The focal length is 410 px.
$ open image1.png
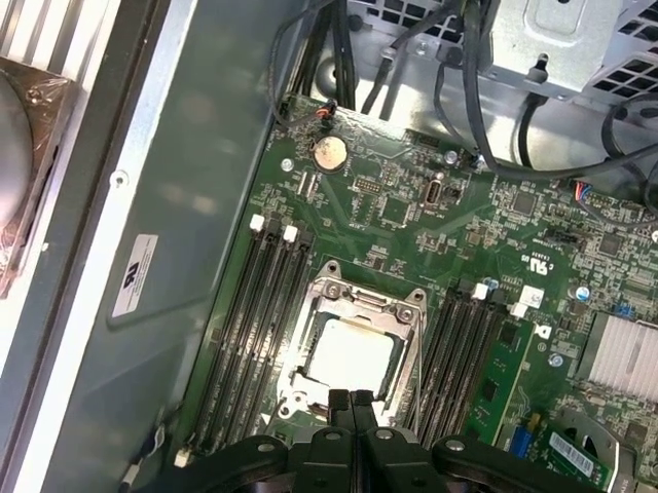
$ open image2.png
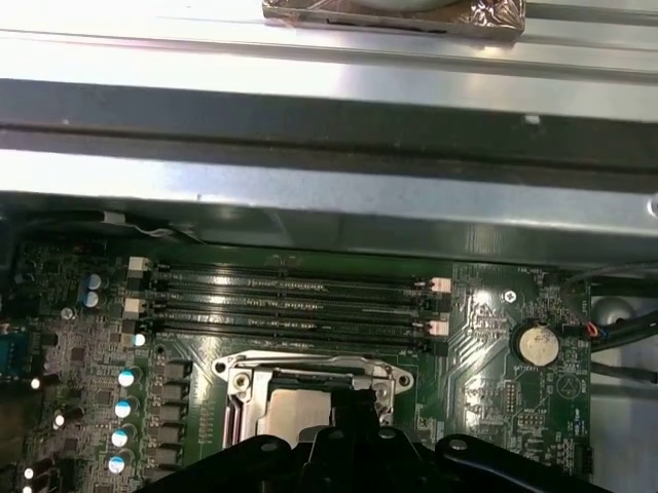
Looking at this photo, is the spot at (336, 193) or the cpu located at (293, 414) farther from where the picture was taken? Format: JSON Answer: {"result": "cpu located at (293, 414)"}
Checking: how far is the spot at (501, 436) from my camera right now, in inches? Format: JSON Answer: {"result_in": 8.1}
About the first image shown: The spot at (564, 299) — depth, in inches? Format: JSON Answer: {"result_in": 9.8}
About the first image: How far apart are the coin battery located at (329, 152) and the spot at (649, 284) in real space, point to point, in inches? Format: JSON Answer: {"result_in": 8.4}
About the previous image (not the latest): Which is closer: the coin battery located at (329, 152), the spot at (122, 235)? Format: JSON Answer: {"result": "spot at (122, 235)"}
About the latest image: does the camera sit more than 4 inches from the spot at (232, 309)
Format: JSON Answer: {"result": true}
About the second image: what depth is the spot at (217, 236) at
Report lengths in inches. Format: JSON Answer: {"result_in": 7.7}
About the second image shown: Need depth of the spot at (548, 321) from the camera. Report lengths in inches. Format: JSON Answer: {"result_in": 8.3}
